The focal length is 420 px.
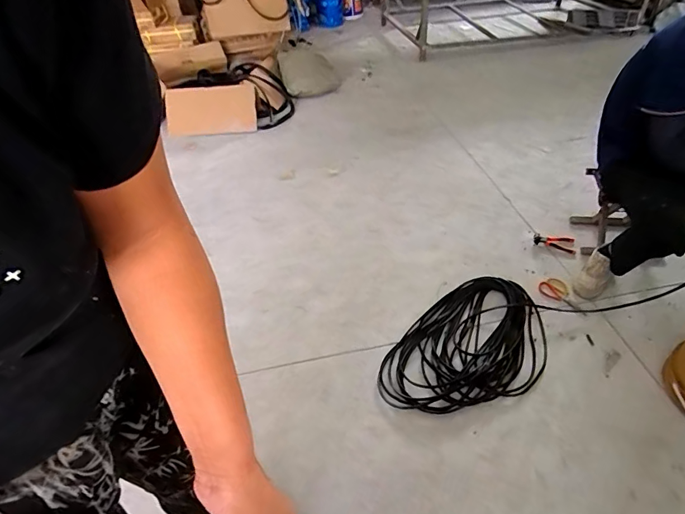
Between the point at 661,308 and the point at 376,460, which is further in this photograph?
the point at 661,308

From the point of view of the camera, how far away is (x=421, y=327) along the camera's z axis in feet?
4.753

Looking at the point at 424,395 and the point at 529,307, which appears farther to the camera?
the point at 529,307

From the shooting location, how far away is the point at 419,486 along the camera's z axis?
107.9 centimetres

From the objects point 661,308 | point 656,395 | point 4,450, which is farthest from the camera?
point 661,308

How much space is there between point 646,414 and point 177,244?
136.3 cm

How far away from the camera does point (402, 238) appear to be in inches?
72.77

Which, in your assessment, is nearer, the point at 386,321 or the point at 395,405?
the point at 395,405

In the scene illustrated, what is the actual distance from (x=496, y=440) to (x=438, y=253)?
79.0 cm

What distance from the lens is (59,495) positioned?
42.0 cm

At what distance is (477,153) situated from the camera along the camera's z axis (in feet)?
7.165

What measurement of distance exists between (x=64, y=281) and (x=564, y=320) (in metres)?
1.469

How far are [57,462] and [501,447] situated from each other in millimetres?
1050

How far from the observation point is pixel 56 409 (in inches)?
14.14

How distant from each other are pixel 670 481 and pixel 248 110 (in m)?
2.637

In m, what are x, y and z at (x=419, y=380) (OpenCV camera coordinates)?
(0.244, 0.391, 1.292)

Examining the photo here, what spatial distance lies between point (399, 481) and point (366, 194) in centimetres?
142.6

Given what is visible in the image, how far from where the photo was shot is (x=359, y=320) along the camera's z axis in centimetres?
152.9

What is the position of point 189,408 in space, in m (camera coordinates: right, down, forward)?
(-0.127, 0.128, 0.356)

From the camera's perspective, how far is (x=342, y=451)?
1170 millimetres

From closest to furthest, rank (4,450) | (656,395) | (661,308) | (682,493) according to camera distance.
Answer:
1. (4,450)
2. (682,493)
3. (656,395)
4. (661,308)

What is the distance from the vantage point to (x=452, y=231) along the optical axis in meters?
1.845

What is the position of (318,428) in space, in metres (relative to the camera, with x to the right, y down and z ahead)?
(-0.068, 0.512, 1.230)
